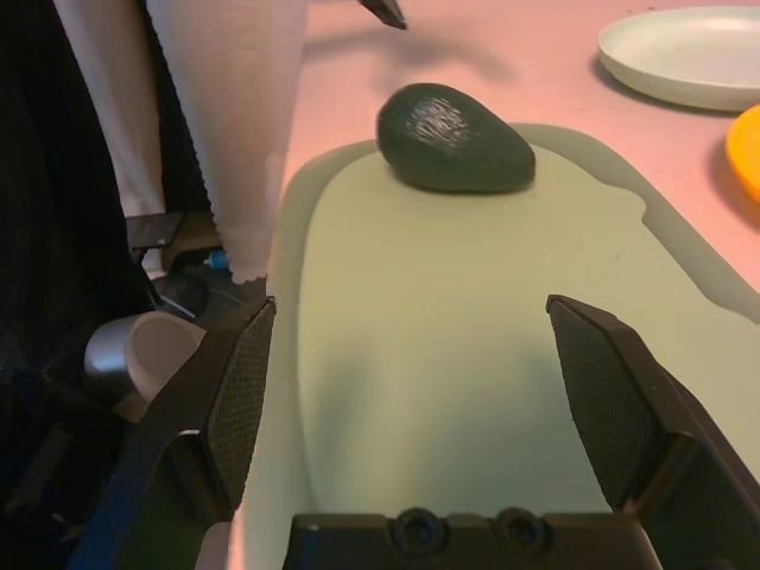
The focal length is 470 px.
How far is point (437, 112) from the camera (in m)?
0.241
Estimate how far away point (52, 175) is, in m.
0.486
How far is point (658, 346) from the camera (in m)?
0.179
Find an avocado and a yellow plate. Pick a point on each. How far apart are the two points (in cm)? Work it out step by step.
Avocado: pixel (442, 141), depth ≈ 24.1 cm
Yellow plate: pixel (742, 141), depth ≈ 24.4 cm
Gap in the image plane ≈ 16.0 cm
Depth gap = 24.4 - 24.1 = 0.3 cm
Total distance = sqrt(gap in the image plane^2 + depth gap^2) = sqrt(16.0^2 + 0.3^2) = 16.0 cm
